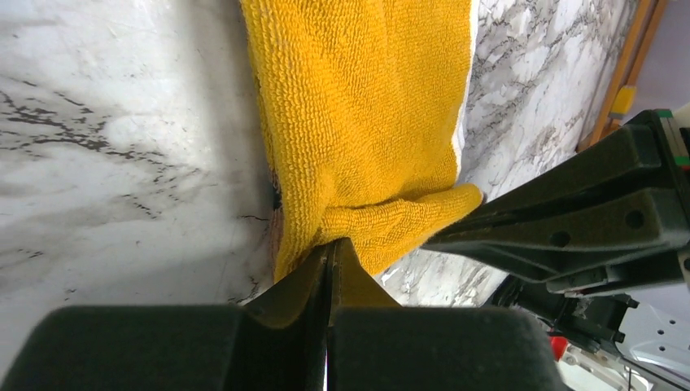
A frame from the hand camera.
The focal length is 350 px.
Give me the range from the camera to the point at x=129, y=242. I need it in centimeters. 9.6 cm
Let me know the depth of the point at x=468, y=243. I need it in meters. 0.203 m
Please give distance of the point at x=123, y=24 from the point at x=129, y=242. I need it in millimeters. 55 mm
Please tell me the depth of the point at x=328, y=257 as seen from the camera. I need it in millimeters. 117 mm
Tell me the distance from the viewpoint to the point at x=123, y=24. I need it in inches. 3.1 in
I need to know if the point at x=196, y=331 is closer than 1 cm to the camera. no
